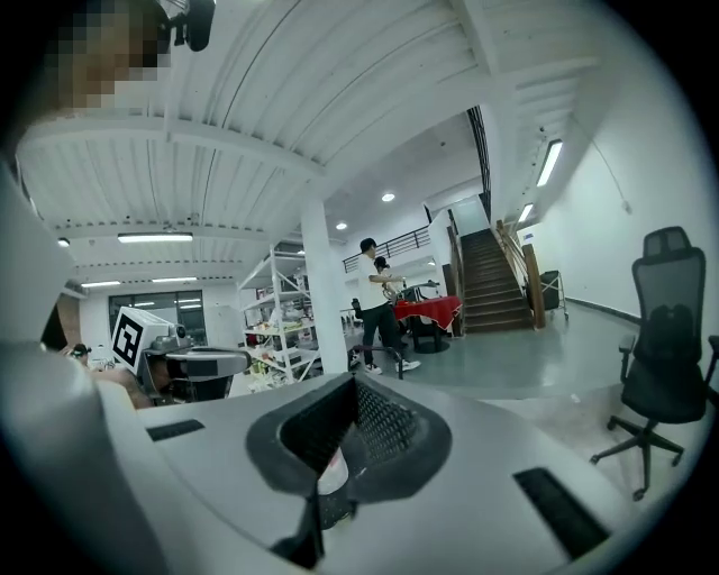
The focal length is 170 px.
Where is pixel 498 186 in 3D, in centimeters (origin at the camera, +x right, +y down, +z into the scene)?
(255.5, -192.2, 230.1)

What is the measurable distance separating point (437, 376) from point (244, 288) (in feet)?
10.60

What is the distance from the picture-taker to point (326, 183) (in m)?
1.83

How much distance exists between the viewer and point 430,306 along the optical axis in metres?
2.06

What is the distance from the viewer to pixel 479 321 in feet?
8.64

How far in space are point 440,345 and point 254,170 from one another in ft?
10.93

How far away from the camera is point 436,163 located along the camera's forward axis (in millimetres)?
4907

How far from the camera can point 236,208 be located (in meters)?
2.09

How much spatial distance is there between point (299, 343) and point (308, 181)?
3.23 meters

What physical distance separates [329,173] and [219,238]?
220.2 cm

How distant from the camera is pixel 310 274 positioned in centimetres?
200.0

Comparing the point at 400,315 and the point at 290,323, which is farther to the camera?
the point at 400,315

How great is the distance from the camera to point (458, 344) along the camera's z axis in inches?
89.91

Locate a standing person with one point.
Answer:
(378, 303)

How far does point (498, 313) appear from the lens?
248.6 centimetres

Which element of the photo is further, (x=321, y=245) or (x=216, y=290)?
(x=216, y=290)

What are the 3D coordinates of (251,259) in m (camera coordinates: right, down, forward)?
(-2.710, -0.812, 3.865)

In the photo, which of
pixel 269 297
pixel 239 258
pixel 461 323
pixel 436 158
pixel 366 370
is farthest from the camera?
pixel 436 158
